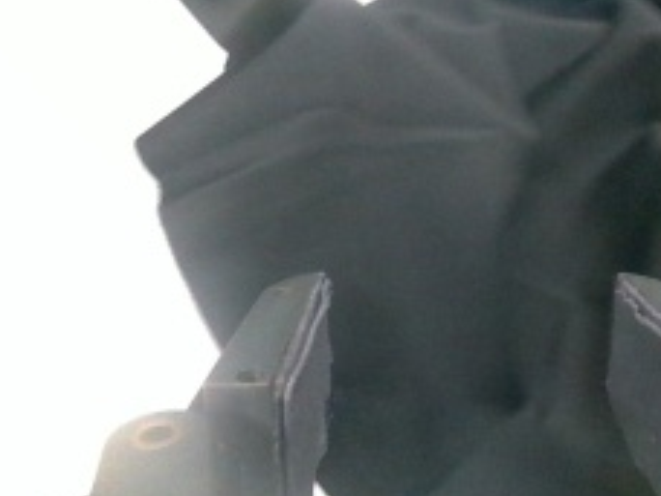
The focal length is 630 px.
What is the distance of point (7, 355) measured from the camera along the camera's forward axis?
17.0 centimetres

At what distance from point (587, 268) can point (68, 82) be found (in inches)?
7.48

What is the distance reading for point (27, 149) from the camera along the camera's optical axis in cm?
21.7

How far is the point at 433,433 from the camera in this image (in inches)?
4.49

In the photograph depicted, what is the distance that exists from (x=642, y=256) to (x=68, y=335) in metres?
0.143

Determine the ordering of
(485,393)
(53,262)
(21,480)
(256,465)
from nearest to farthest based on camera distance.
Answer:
(256,465) < (485,393) < (21,480) < (53,262)

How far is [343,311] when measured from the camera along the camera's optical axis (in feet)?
0.446

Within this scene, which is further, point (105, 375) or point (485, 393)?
point (105, 375)

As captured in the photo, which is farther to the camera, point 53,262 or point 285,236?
point 53,262

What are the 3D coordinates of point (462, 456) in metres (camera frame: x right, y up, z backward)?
(0.024, -0.037, -0.109)

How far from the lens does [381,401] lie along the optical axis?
12.2 centimetres

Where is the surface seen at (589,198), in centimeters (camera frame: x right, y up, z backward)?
(6.2, 1.2, -14.6)

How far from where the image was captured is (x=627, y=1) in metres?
0.170

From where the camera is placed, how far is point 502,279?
133 millimetres

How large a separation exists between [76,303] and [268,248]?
0.198 feet

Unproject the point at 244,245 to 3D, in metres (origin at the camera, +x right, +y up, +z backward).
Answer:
(-0.020, 0.000, -0.154)

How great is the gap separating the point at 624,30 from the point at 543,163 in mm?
46

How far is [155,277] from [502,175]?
0.097 metres

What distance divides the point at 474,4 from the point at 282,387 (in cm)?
15.4

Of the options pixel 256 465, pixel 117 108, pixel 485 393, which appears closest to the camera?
pixel 256 465

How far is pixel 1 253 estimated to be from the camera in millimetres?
192

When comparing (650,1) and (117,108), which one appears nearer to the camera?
(650,1)

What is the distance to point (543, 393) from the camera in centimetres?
11.5
